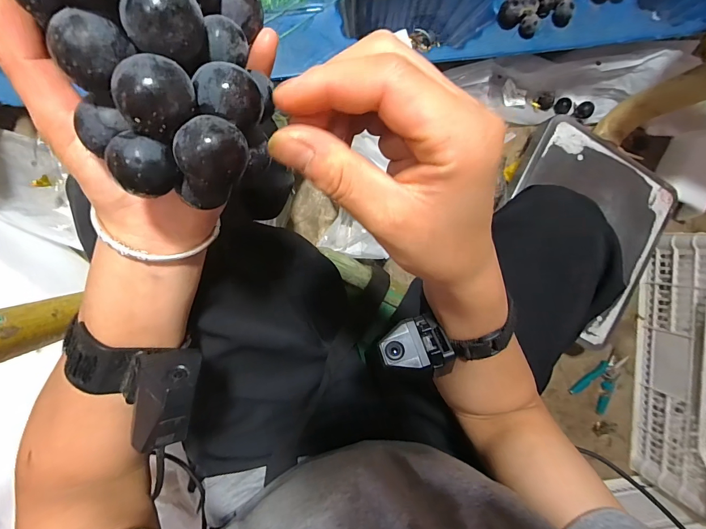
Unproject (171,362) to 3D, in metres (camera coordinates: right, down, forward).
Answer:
(-0.106, 0.057, 0.202)

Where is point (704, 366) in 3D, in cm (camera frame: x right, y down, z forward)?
(65.5, 19.0, 64.5)

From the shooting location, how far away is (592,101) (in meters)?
0.653

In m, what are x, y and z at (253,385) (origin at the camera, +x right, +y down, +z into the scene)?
(-0.097, 0.119, 0.338)

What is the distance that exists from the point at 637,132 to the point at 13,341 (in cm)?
103.9

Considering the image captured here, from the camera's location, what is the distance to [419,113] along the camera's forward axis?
0.121 meters

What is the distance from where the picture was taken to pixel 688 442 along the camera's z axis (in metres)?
0.675

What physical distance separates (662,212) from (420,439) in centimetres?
60.3

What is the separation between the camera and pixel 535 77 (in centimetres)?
62.1

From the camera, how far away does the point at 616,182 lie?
60.7 cm

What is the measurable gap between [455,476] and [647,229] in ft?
2.135

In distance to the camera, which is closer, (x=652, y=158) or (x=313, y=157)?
(x=313, y=157)

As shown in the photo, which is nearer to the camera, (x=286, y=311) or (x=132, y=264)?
(x=132, y=264)

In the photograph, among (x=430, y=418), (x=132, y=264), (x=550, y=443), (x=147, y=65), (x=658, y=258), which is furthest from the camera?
(x=658, y=258)

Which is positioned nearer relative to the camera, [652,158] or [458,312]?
[458,312]

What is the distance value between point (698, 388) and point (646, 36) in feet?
2.082

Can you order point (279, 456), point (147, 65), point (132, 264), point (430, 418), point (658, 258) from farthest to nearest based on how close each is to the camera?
point (658, 258)
point (430, 418)
point (279, 456)
point (132, 264)
point (147, 65)

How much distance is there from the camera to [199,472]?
15.35 inches

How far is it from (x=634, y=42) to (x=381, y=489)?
28.62 inches

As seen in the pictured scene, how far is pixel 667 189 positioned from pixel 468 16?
469mm

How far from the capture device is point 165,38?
129mm

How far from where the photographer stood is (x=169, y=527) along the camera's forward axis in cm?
48.6

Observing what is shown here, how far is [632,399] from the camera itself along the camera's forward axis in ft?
2.489
